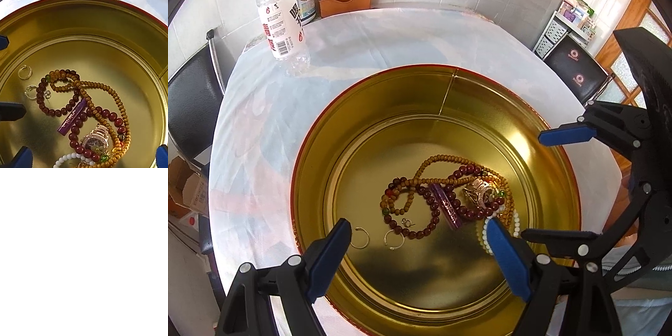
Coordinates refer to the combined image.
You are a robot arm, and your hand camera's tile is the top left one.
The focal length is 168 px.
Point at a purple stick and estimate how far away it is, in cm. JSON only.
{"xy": [72, 120], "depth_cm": 20.1}
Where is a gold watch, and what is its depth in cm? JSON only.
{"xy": [96, 139], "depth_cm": 18.3}
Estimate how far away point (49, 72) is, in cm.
23.1
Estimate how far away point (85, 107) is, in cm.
21.0
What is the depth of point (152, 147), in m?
0.20
